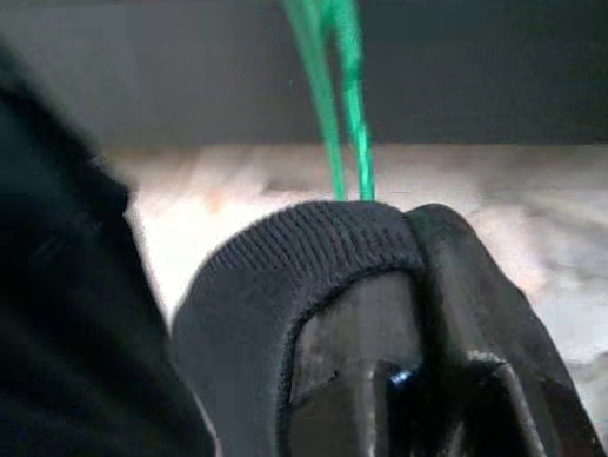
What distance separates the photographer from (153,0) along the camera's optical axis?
820mm

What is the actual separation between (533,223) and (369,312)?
96.7cm

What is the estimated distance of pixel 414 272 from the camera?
66mm

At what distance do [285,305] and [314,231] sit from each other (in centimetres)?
1.1

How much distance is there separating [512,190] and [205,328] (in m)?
0.950

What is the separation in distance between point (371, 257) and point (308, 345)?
14 mm

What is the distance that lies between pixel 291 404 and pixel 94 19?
37.79 inches

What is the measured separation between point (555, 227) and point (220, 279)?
3.171 ft

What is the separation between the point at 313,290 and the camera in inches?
2.50

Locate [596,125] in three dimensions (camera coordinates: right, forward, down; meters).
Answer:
(0.549, 0.869, -0.193)

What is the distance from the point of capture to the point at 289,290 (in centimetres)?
6.8

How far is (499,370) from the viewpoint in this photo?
0.192 feet

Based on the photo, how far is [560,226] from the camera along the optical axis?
90.7cm

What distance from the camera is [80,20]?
867 millimetres

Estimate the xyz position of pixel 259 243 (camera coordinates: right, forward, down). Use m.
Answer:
(-0.007, 0.078, 0.002)

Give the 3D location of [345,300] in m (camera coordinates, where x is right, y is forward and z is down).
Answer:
(0.005, 0.061, 0.009)

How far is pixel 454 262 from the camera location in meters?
0.066

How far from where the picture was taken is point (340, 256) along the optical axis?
6.4 cm
